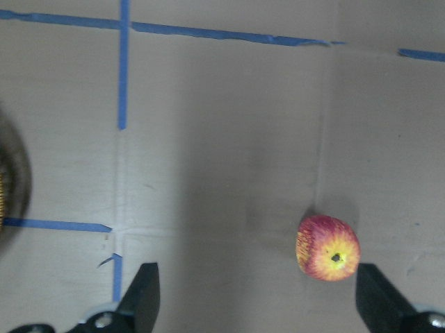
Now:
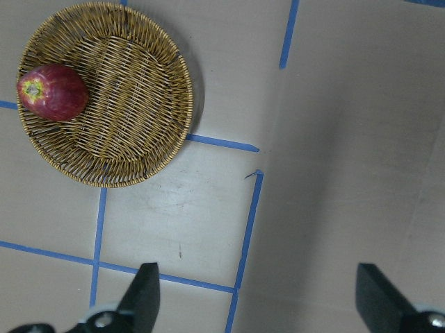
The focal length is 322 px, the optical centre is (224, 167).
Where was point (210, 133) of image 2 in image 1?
[46, 215]
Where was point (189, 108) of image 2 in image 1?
[0, 192]
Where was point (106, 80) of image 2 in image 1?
out of view
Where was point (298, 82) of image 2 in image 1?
[145, 143]
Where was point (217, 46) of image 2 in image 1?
[38, 109]
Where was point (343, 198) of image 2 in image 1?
[224, 273]
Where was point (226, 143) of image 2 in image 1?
[68, 226]
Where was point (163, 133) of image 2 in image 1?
out of view
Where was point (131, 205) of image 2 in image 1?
out of view
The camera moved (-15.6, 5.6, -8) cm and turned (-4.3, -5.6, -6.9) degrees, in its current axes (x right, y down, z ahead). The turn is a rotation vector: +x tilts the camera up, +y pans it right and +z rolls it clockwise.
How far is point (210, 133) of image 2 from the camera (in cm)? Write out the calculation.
Match in image 1: (46, 215)
Lens distortion: small
With the camera's turn undone = (46, 215) rotated by (4.3, 5.6, 6.9) degrees = (83, 170)
Disparity in x = 83 - 210 = -127 px
Pixels from centre = 83 - 224 = -141 px
Depth = (focal length · move right - pixels from centre · move ahead) / disparity = (322 · (-15.6) - (-141) · (-8)) / (-127) = (-5023.2 - 1128) / (-127) = -6151.2 / (-127) = 48.4 cm
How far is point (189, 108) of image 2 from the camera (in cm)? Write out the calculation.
Match in image 1: (0, 192)
Lens distortion: small
With the camera's turn undone = (0, 192) rotated by (4.3, 5.6, 6.9) degrees = (44, 143)
Disparity in x = 44 - 189 = -145 px
Pixels from centre = 44 - 224 = -180 px
Depth = (focal length · move right - pixels from centre · move ahead) / disparity = (322 · (-15.6) - (-180) · (-8)) / (-145) = (-5023.2 - 1440) / (-145) = -6463.2 / (-145) = 44.6 cm
